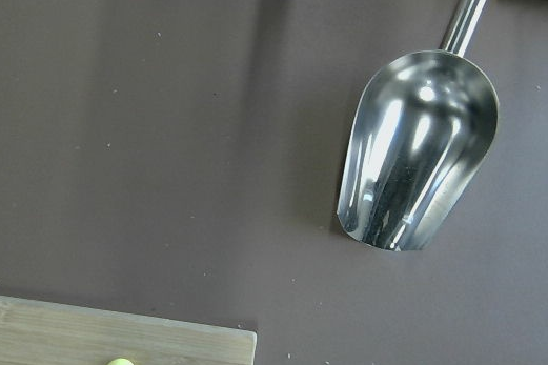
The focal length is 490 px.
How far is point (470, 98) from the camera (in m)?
0.338
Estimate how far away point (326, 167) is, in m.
0.374
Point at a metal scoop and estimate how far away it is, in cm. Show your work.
Location: (417, 161)
Edge pixels: (385, 65), (497, 110)
Size in pixels = √((497 - 385)² + (110 - 65)²) = 121 px
Physical size ≈ 8.2 cm
Depth = focal length · physical size / size in pixels = 490 · 8.2 / 121 = 33.2 cm
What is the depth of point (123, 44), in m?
0.383
